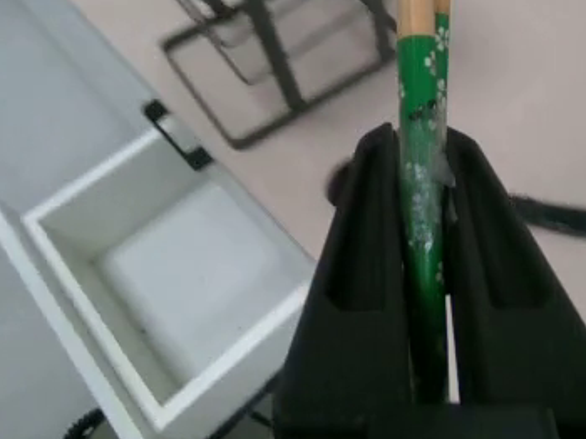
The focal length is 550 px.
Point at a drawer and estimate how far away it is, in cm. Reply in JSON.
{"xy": [164, 270], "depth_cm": 75.4}
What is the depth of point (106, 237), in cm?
75.7
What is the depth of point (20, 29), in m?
1.44
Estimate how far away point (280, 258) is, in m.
0.75
